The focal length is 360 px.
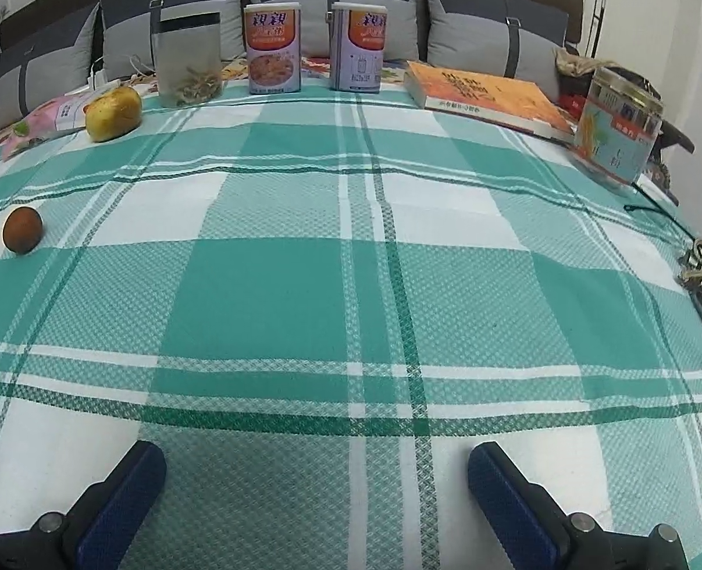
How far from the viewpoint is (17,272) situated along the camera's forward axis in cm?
15.1

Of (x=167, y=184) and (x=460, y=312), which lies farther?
(x=167, y=184)

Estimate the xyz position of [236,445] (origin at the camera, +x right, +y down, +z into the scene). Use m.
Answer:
(-0.036, 0.051, 0.102)

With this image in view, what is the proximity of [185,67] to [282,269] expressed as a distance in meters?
0.35

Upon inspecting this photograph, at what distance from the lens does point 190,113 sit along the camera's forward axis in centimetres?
33.1

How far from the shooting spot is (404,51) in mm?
1029

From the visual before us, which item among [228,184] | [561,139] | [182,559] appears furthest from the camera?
[561,139]

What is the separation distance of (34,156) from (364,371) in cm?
48.0

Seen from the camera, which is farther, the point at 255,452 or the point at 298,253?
the point at 298,253

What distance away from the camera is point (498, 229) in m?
0.20

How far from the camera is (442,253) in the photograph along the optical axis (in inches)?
7.04

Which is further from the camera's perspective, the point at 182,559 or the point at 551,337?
the point at 551,337

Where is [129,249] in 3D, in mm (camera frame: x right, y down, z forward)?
(-118, -23, 166)

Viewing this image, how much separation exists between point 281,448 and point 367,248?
0.345ft

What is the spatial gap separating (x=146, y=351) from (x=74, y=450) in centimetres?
5.0

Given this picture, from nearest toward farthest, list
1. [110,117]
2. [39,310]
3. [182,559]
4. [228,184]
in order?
[182,559] < [39,310] < [228,184] < [110,117]

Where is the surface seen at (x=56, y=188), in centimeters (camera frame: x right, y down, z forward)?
(-24.9, -9.7, 22.5)

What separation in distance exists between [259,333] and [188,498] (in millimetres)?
68

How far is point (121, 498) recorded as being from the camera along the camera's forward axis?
6.3 cm

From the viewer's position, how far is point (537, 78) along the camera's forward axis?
1.00 meters

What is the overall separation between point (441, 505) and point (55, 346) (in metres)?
0.17

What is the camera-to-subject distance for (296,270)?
0.16m

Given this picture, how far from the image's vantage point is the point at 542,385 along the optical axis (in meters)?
0.13
